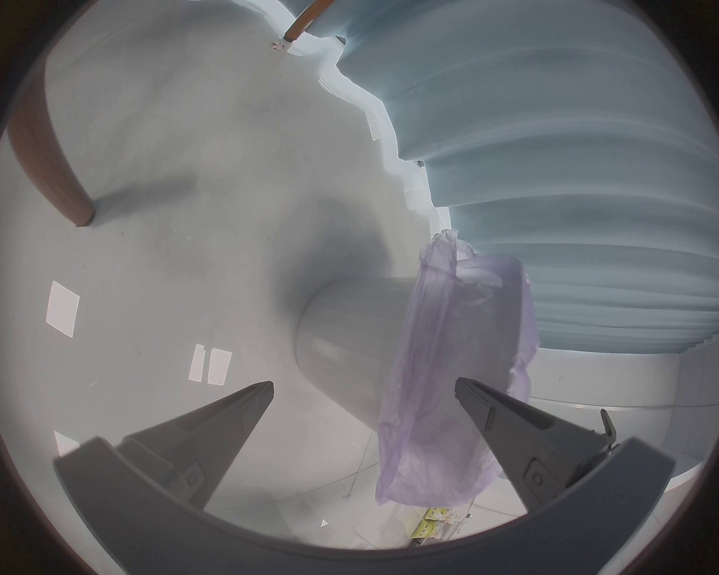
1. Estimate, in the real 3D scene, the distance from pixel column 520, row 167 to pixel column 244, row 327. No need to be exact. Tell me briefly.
I get 61cm.
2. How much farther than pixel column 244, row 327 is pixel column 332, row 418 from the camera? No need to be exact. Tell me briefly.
My estimate is 10cm.
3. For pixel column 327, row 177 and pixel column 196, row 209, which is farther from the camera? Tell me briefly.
That's pixel column 327, row 177.
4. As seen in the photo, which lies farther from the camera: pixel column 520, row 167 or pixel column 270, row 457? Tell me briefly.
Pixel column 520, row 167 is more distant.
